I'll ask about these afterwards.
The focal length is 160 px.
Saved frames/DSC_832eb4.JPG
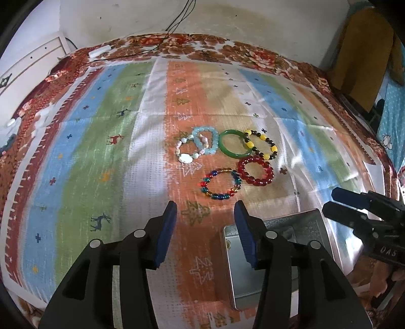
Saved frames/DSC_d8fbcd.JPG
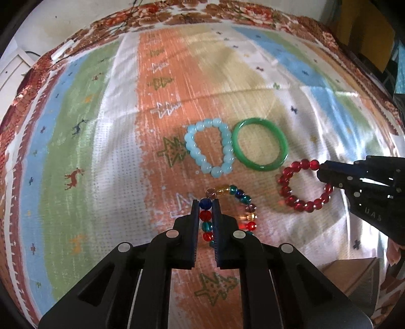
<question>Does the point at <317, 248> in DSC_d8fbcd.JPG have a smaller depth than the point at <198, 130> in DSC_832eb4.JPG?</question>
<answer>Yes.</answer>
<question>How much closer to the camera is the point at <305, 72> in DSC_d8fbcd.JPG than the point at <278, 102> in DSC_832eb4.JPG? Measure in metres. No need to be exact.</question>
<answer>0.20 m.</answer>
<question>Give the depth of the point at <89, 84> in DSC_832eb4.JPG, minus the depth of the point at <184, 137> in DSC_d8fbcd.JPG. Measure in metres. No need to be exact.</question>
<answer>0.20 m.</answer>
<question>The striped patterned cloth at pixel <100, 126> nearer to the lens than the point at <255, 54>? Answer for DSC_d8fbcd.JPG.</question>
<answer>Yes.</answer>
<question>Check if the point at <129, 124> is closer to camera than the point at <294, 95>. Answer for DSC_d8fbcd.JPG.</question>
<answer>Yes.</answer>
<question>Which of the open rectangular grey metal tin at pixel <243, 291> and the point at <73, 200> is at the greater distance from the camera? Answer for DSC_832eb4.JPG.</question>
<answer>The point at <73, 200>.</answer>
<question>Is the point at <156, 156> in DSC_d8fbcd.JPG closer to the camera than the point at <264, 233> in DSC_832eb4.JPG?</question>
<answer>No.</answer>
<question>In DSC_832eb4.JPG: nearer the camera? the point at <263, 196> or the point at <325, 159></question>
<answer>The point at <263, 196>.</answer>
